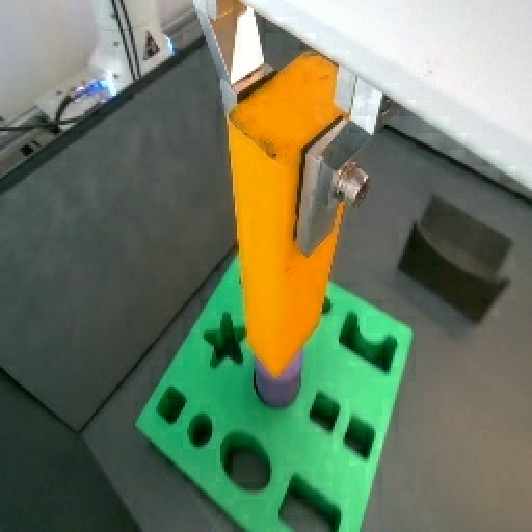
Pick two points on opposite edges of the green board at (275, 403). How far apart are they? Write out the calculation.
True size ≈ 24.0 cm
Endpoints: (166, 373), (384, 433)
Size in pixels = √((384 - 166)² + (433 - 373)²) = 226 px
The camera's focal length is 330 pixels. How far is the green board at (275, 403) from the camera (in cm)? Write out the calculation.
Distance = focal length · true size / size in pixels = 330 · 24.0 / 226 = 35.0 cm
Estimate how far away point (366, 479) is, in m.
0.31
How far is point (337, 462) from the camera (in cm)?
32.0
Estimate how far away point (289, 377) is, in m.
0.31
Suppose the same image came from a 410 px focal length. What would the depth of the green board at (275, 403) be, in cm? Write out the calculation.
Distance = focal length · true size / size in pixels = 410 · 24.0 / 226 = 43.5 cm
